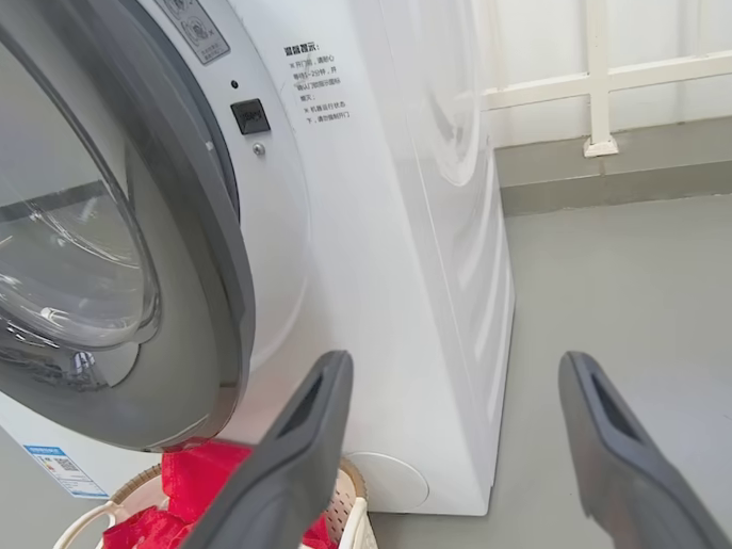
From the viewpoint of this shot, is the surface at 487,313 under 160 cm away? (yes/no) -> yes
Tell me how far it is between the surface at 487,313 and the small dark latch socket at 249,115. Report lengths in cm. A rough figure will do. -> 38 cm
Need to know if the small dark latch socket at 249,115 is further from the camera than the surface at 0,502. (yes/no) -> no
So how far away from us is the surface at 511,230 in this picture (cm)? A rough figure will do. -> 119 cm
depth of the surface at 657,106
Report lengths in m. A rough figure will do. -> 1.26 m
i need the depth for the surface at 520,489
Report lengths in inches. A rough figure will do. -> 24 in
